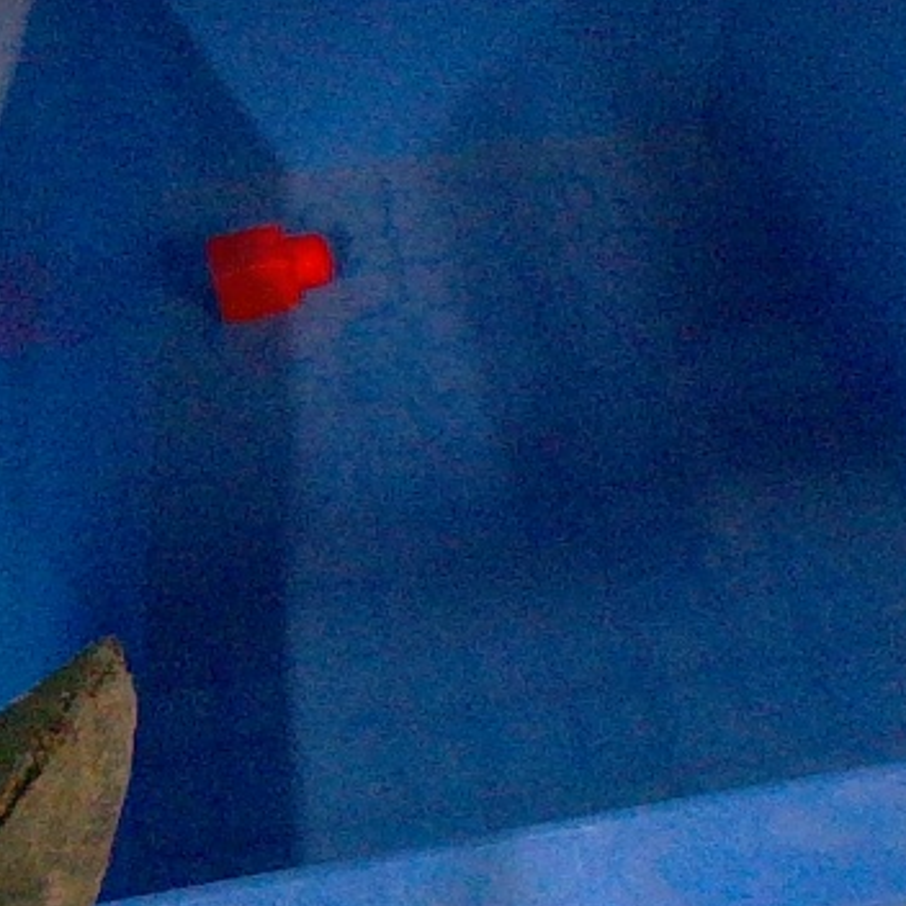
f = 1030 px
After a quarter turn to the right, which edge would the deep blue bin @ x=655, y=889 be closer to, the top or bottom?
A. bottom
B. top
A
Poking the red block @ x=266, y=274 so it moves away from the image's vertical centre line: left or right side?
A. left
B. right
B
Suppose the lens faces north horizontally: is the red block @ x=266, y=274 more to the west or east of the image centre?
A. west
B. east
A
